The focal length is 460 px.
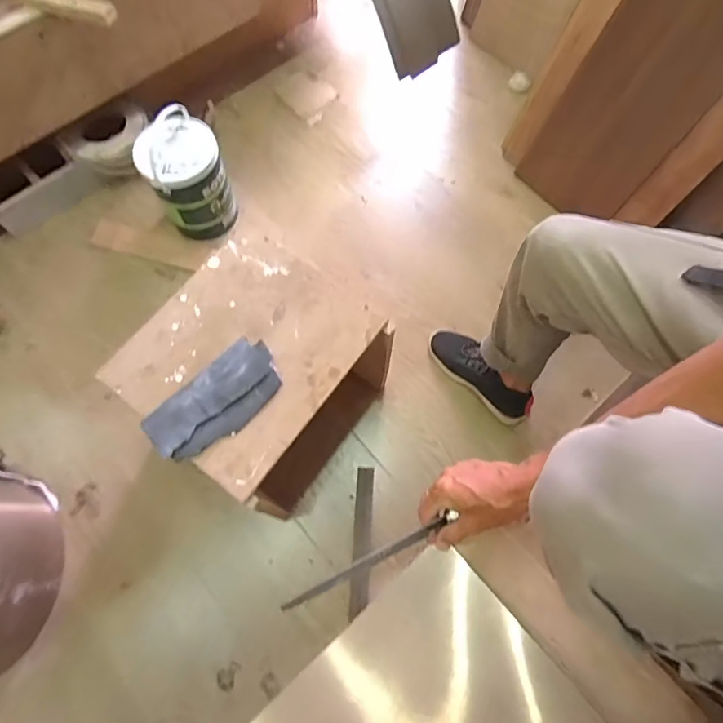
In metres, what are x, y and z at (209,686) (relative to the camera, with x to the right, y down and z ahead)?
(-0.290, 0.620, 0.886)

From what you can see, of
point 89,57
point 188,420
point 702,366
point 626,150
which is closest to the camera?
point 702,366

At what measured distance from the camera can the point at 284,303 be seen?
0.758m

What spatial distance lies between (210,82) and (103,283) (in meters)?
0.653

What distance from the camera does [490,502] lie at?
0.469 m

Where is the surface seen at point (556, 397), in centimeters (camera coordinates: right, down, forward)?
(45.2, 8.4, 107.9)

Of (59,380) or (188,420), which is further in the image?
(59,380)

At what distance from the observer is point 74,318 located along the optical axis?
1.141 meters

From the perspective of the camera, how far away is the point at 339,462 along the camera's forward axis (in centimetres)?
102.9

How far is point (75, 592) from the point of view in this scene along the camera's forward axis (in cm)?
90.3

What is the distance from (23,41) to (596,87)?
1.220m

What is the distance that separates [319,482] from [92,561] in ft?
1.550

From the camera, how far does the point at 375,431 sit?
3.406ft

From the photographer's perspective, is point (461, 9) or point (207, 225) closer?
point (207, 225)

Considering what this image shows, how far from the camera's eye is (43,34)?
35.98 inches

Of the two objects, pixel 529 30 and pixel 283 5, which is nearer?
pixel 283 5

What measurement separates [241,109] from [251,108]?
0.093 ft

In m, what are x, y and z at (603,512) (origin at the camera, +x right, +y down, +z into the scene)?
(0.114, 0.071, 0.220)

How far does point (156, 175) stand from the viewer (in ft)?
3.197

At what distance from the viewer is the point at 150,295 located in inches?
48.16

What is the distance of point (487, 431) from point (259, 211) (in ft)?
2.580

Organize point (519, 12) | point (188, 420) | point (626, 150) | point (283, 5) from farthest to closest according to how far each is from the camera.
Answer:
point (519, 12)
point (283, 5)
point (626, 150)
point (188, 420)

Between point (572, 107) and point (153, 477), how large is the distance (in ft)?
4.209
